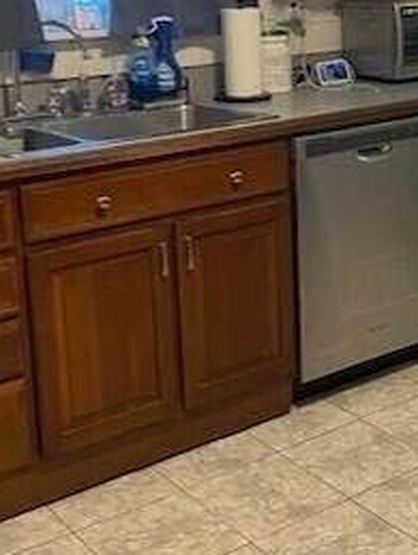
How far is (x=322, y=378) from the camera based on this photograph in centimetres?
339

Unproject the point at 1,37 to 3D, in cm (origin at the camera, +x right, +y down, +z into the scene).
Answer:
(-61, -71, 310)

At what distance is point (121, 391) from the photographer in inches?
114

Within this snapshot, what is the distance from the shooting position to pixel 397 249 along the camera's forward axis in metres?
3.37

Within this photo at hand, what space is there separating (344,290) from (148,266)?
0.72 metres

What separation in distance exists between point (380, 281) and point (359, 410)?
0.41 m

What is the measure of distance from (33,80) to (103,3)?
36 cm

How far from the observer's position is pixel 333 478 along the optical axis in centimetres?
289

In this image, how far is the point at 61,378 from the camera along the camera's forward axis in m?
2.80

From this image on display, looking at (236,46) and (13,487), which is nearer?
(13,487)

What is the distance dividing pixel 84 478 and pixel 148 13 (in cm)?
145

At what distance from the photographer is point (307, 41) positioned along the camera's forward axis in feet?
12.4

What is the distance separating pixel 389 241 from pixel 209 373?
0.75 metres

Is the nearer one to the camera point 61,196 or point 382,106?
point 61,196

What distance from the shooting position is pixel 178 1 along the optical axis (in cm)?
339

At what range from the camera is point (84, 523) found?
9.11 feet

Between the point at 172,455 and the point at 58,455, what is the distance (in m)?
0.37

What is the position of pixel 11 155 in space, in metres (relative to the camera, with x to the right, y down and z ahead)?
(-0.48, -0.30, 2.62)

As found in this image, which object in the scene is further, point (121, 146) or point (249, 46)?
point (249, 46)

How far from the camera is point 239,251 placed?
3.04m

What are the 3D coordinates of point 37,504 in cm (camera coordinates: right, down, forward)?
(-44, 59, 287)
